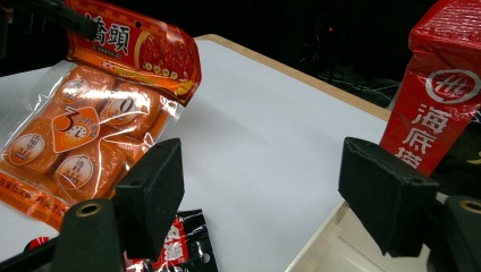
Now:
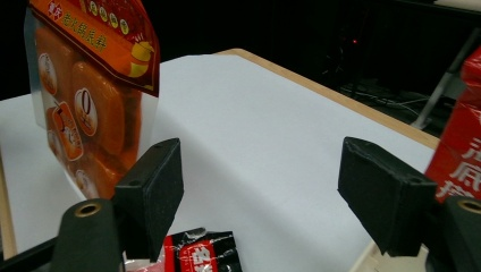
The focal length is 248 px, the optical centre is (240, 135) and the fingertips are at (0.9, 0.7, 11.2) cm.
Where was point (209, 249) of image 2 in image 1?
[178, 228]
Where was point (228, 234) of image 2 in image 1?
[198, 211]
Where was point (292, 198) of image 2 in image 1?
[263, 176]
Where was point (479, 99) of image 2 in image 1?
[424, 65]
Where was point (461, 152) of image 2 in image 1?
[411, 118]
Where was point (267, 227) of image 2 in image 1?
[237, 204]
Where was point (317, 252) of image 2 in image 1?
[284, 225]
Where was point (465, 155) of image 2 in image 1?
[414, 121]
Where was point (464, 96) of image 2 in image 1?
[412, 64]
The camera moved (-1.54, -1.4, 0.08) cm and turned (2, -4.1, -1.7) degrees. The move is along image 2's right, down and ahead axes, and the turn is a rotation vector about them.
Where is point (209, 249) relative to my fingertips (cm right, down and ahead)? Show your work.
In image 1: (178, 228)
Lens distortion: small
Corrected for the turn = (178, 228) rotated by (-2, 4.1, 1.7) degrees = (193, 235)
Parallax in x = 193 - 209 = -16 px
Pixels from centre = 193 - 240 = -47 px
Depth = (focal length · move right - pixels from centre · move ahead) / parallax = (248 · (-1.54) - (-47) · 0.08) / (-16) = (-381.92 - (-3.76)) / (-16) = -378.16 / (-16) = 23.6 cm
Right of the camera ≈ -3.0 cm
Down from the camera ≈ 11.0 cm
Offset = (right, down, depth) - fingertips = (-3.0, 11.0, 23.6) - (0.9, 0.7, 11.2) = (-3.9, 10.3, 12.4) cm
Between the fingers? no
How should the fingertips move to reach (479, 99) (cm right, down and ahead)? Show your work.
In image 1: (424, 65)
Lens distortion: small
Corrected for the turn = (424, 65) rotated by (-2, 4.1, 1.7) degrees = (453, 76)
Parallax in x = 453 - 479 = -26 px
Pixels from centre = 453 - 240 = 213 px
Depth = (focal length · move right - pixels from centre · move ahead) / parallax = (248 · (-1.54) - 213 · 0.08) / (-26) = (-381.92 - 17.04) / (-26) = -398.96 / (-26) = 15.3 cm
Right of the camera ≈ 14.9 cm
Down from the camera ≈ -2.3 cm
Offset = (right, down, depth) - fingertips = (14.9, -2.3, 15.3) - (0.9, 0.7, 11.2) = (14.0, -3.0, 4.1) cm
Between the fingers? no
